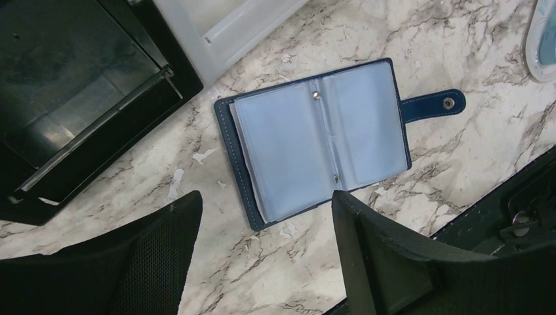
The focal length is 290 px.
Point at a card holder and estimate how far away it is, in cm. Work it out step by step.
Location: (342, 109)
Opposite edges: (329, 72), (364, 185)
Apparent span = √((364 − 329)² + (185 − 72)²) = 118 px
Real span ≈ 9.9 cm
Distance from the camera = focal length × real span ÷ apparent span = 290 × 9.9 ÷ 118 = 24.3 cm
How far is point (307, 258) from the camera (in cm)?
24.4
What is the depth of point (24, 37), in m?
0.167
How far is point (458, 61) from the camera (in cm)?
27.8
